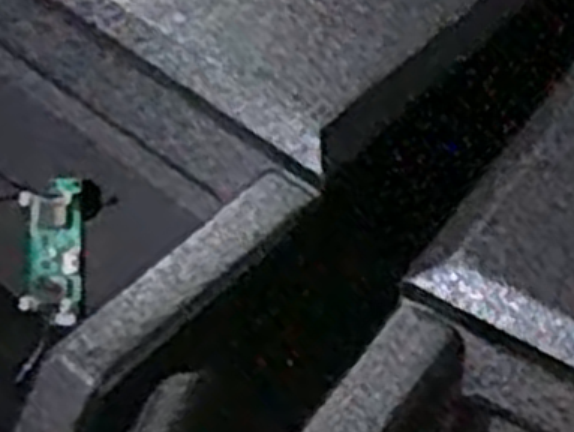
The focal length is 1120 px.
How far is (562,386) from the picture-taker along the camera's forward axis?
0.38m

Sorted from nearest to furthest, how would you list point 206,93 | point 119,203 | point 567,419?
point 567,419, point 206,93, point 119,203

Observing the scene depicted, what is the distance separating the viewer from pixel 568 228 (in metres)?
0.39

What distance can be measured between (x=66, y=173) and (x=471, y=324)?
1.224 feet

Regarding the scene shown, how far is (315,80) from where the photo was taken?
0.45 meters

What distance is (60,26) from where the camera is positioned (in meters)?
0.51

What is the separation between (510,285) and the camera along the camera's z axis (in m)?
0.38

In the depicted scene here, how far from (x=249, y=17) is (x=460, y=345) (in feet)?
0.57

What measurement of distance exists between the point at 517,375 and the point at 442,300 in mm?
37

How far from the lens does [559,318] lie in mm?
374

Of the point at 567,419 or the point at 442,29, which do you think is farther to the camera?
the point at 442,29

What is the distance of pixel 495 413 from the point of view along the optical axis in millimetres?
390

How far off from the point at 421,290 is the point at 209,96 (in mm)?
126

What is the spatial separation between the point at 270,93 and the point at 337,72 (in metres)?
0.03

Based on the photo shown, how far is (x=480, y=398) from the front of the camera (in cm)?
38.9

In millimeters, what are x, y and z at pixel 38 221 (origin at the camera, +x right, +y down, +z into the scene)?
(-148, 4, 704)

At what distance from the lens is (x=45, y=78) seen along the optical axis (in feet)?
1.72

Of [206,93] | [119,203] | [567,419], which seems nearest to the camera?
[567,419]

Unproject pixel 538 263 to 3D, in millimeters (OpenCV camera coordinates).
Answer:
(88, 16, 386)

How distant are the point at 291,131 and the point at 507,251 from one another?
101mm

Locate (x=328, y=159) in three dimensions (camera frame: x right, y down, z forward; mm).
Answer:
(16, -22, 434)

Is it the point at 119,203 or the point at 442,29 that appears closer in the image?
the point at 442,29
